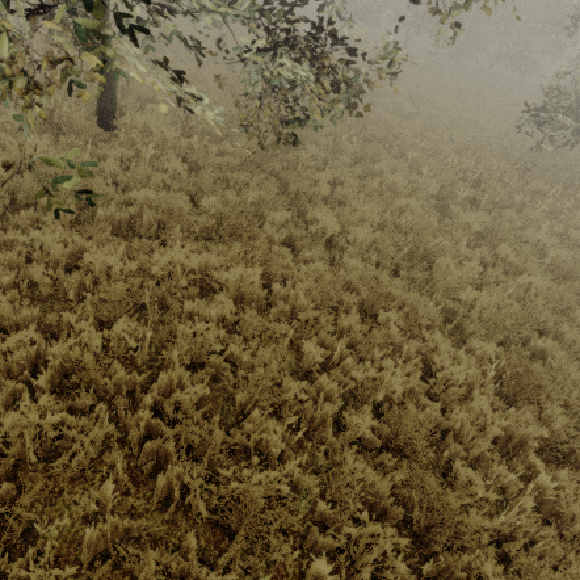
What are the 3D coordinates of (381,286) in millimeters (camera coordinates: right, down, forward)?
(1263, -71, 6084)

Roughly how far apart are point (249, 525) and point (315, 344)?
2.24 m

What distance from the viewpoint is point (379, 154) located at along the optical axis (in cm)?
1091

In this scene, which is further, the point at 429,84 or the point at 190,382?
the point at 429,84

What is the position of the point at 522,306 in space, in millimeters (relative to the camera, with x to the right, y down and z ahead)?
(3659, 222, 7084)

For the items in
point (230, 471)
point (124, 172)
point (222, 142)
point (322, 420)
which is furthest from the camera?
point (222, 142)

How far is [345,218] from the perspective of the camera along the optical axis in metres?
7.63

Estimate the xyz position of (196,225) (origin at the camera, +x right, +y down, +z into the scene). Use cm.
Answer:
(-145, -101, 628)

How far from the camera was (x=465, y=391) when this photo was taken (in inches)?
210

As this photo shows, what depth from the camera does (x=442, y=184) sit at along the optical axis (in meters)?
10.9

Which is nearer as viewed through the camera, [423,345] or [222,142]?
[423,345]

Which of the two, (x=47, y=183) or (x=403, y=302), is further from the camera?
(x=47, y=183)

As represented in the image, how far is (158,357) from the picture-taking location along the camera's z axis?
4694mm

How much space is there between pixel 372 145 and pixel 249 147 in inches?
140

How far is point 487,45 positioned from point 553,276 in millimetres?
31987

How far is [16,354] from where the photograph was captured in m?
3.77

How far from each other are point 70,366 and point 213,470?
177cm

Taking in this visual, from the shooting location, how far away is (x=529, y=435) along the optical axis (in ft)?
16.6

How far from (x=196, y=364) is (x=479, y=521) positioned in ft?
9.73

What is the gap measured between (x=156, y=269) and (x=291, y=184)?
394 centimetres

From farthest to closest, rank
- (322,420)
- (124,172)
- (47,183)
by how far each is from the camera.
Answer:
(124,172) → (47,183) → (322,420)

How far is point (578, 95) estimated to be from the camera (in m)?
13.7

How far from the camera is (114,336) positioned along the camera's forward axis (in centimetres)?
432
